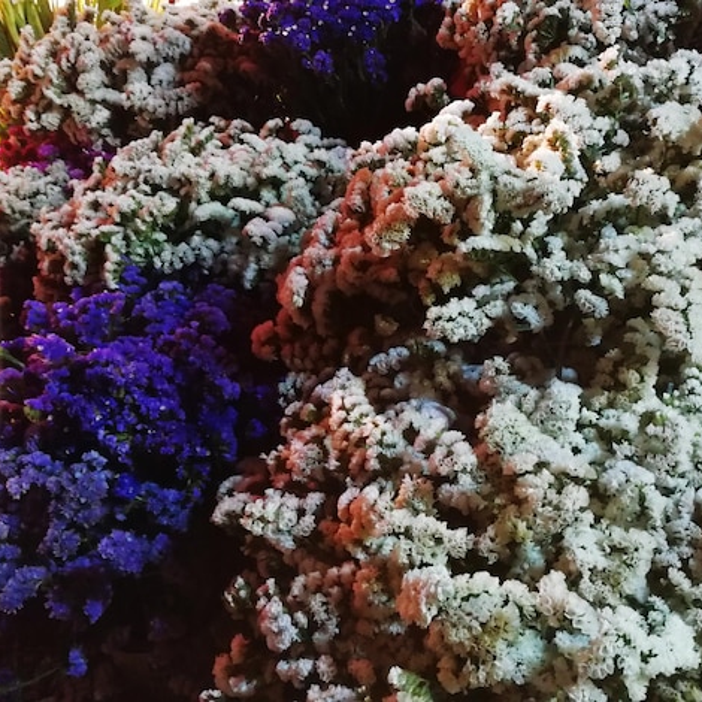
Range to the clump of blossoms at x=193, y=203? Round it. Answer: 1.2 m.
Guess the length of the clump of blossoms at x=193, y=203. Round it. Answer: 0.3 m.
